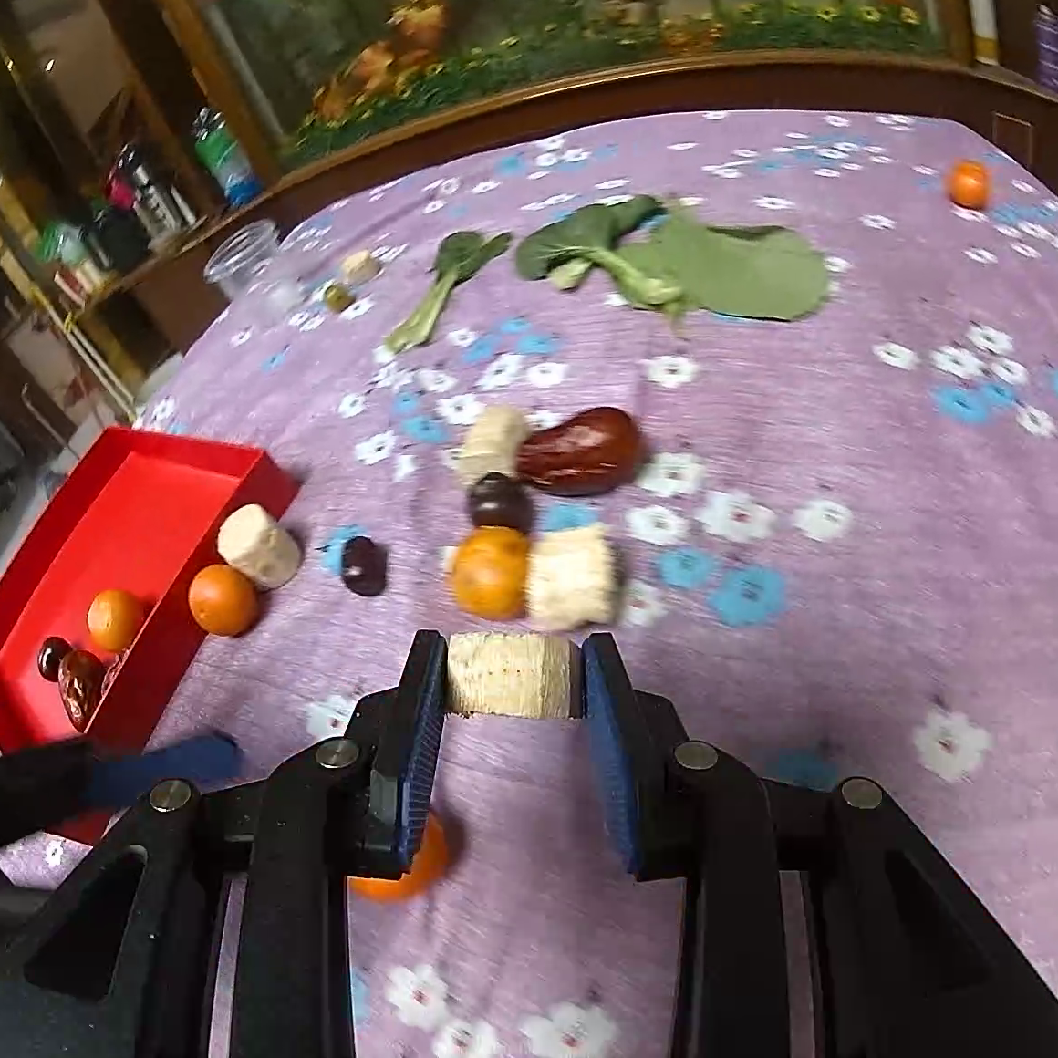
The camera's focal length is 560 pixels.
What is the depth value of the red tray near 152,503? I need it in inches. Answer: I'd say 13.2 inches.
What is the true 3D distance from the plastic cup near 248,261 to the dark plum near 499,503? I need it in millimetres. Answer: ~370 millimetres
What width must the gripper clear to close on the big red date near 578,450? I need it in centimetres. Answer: 3.1 centimetres
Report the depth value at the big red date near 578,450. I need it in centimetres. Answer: Approximately 20.9 centimetres.
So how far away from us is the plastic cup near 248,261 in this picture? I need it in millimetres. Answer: Roughly 420 millimetres.
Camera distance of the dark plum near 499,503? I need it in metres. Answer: The depth is 0.212 metres.
